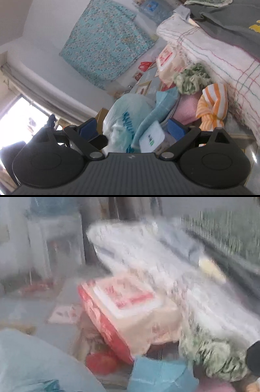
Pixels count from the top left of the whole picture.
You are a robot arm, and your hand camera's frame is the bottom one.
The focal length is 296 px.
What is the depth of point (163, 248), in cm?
54.3
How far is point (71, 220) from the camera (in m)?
1.516
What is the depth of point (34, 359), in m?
0.257
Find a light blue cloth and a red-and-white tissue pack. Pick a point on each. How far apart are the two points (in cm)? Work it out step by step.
Light blue cloth: at (153, 391), depth ~ 27.0 cm
Red-and-white tissue pack: at (130, 308), depth ~ 40.1 cm
Offset across the image ~ 9.2 cm
Depth offset = 40.1 - 27.0 = 13.1 cm
Total distance = sqrt(offset across the image**2 + depth offset**2) = sqrt(9.2**2 + 13.1**2) = 16.0 cm
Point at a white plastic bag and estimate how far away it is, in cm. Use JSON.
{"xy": [11, 375], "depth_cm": 22.8}
